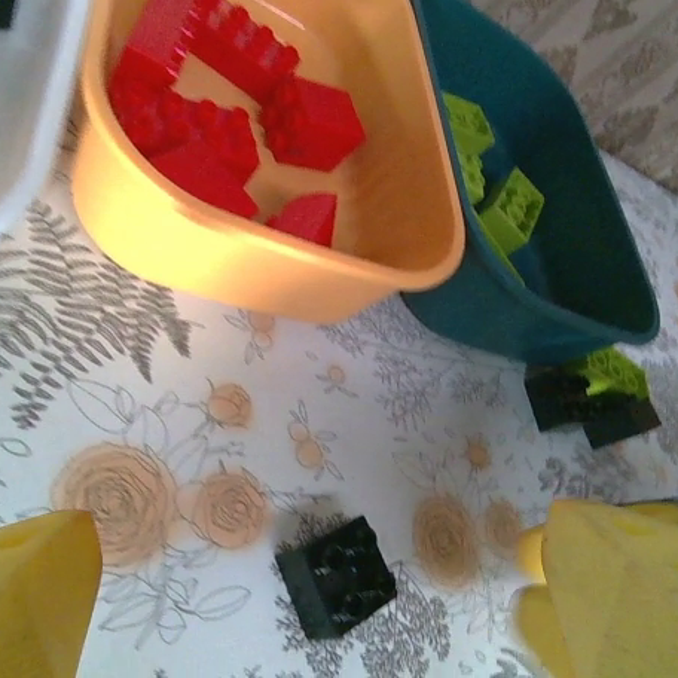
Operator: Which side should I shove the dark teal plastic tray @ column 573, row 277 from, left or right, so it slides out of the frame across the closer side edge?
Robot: left
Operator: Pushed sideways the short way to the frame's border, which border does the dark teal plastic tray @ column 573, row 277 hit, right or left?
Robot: right
